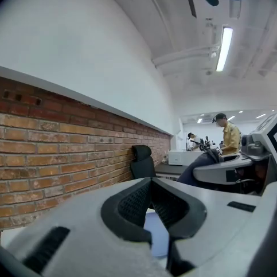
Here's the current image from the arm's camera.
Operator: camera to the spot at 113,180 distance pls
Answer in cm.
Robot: About 71.3 centimeters
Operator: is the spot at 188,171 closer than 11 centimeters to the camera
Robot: No
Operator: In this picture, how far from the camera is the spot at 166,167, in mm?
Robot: About 1359 millimeters
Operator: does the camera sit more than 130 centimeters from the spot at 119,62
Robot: No
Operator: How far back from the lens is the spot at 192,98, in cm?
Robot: About 246.0 centimeters
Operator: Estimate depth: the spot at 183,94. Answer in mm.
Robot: About 2588 millimeters
